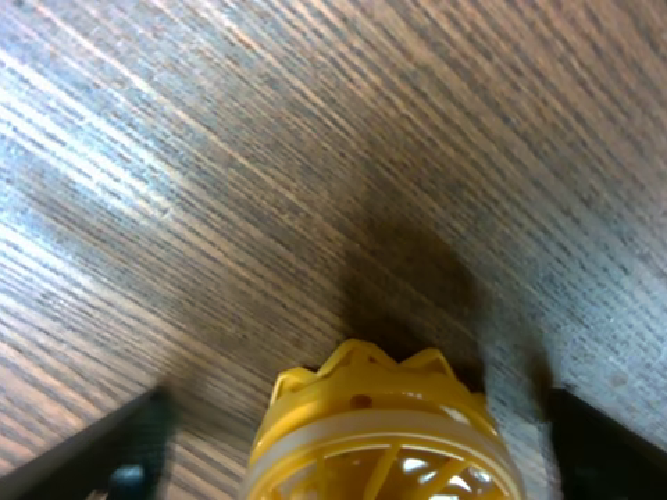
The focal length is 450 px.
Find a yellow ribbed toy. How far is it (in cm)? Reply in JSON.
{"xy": [378, 431], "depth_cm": 6.9}
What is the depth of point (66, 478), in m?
0.063
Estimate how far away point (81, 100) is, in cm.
6.9
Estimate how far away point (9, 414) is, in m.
0.097
